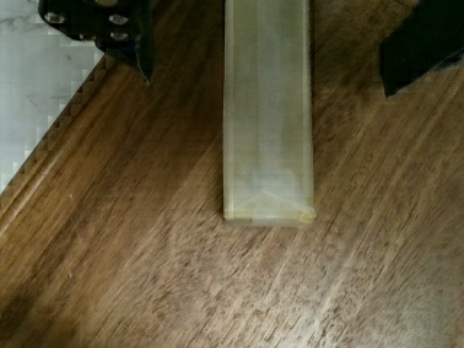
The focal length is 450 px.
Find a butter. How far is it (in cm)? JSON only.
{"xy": [267, 123], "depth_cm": 16.3}
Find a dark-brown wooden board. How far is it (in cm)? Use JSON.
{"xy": [152, 276], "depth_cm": 19.0}
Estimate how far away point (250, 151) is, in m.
0.162
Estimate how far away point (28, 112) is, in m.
0.221
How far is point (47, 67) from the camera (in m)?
0.224
